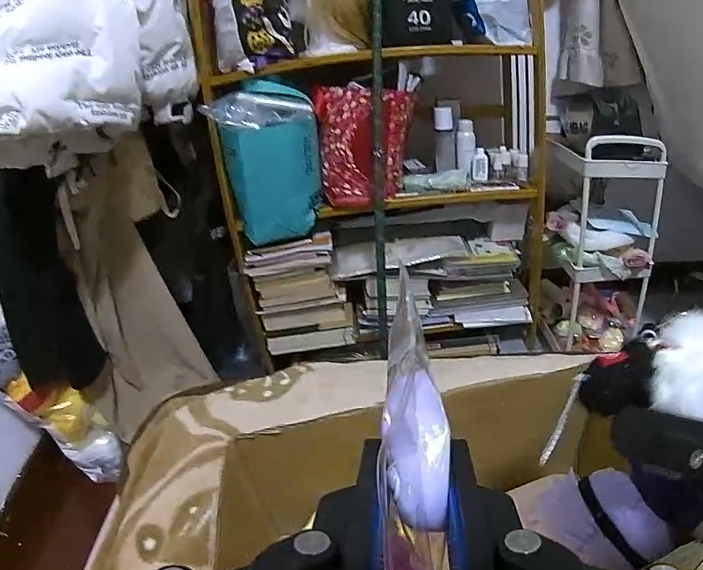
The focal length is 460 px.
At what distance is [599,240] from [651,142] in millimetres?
242

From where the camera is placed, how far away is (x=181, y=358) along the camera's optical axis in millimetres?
997

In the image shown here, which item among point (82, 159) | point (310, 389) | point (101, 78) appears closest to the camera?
point (310, 389)

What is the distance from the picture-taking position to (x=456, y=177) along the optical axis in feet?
3.172

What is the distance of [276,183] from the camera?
35.11 inches

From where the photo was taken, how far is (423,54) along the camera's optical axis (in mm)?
837

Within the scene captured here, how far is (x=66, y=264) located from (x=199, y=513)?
0.650 m

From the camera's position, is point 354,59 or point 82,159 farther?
point 354,59

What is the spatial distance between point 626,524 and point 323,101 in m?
0.889

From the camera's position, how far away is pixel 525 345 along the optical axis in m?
1.135

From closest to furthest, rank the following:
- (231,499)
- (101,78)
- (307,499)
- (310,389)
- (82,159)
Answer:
1. (231,499)
2. (307,499)
3. (310,389)
4. (101,78)
5. (82,159)

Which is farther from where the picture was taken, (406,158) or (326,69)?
(406,158)

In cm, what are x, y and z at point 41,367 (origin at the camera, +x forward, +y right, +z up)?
(76.7, -63.3, -14.2)

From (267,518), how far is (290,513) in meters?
0.018

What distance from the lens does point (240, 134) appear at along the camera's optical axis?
82.2 centimetres

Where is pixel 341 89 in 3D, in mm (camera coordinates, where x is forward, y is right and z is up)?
(868, -29, 391)

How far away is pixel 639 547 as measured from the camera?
6.09 inches

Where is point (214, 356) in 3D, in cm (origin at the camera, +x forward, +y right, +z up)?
(108.1, -33.7, -16.6)

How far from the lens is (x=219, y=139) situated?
0.880 m

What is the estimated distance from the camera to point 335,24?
0.856 m

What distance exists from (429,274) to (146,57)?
77.0 cm

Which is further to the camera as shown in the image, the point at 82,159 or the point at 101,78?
the point at 82,159

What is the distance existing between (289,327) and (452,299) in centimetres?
39.7
